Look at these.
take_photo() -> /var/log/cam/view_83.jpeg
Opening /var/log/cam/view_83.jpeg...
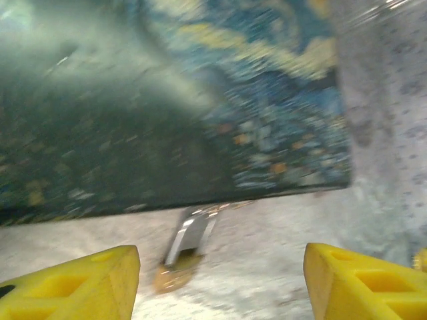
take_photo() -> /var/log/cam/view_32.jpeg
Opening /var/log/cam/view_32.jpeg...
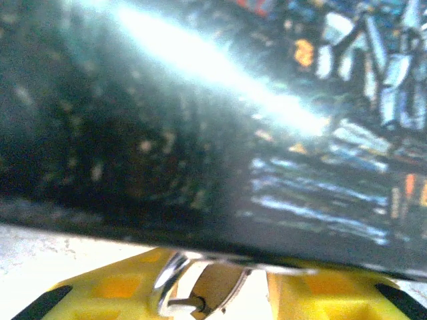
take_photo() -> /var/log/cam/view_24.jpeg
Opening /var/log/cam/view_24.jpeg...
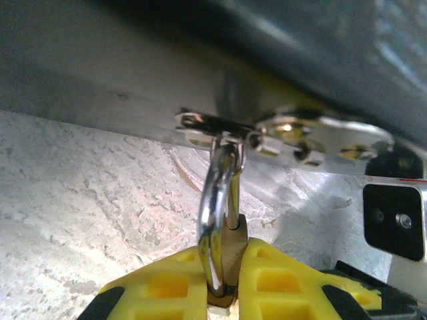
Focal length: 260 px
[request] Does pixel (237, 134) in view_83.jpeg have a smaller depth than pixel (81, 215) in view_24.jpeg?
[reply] nope
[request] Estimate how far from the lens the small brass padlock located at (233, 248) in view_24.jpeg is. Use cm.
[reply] 8.4
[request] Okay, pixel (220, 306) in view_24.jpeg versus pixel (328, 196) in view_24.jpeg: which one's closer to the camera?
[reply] pixel (220, 306) in view_24.jpeg
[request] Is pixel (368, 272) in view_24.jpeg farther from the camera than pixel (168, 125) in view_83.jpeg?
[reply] yep
